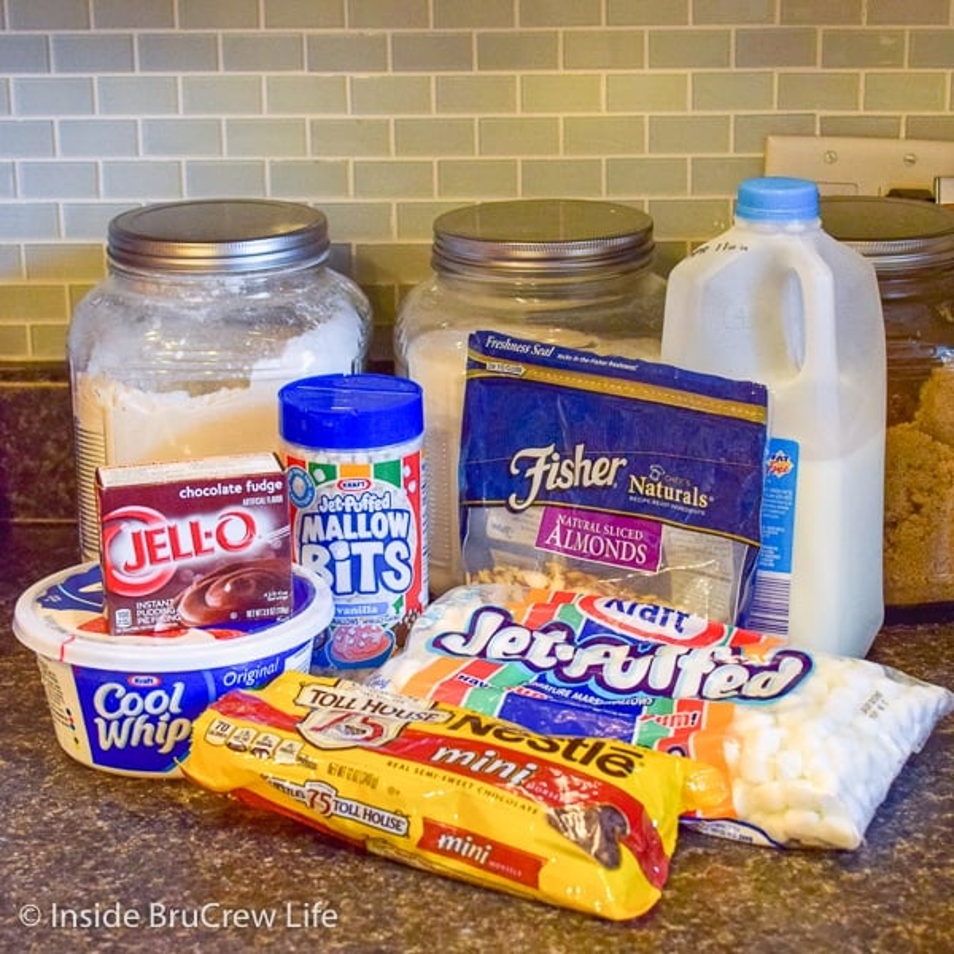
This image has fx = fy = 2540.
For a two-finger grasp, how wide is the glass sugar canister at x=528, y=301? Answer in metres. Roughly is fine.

approximately 0.14 m

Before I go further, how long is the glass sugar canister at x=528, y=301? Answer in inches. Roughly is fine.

approximately 9 in

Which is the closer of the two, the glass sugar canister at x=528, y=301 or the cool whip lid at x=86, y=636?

the cool whip lid

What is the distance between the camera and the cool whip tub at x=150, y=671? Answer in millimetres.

approximately 1235 mm

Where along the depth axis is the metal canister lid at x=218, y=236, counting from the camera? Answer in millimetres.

approximately 1432 mm

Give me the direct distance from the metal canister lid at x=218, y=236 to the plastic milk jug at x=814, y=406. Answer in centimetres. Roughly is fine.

approximately 35 cm

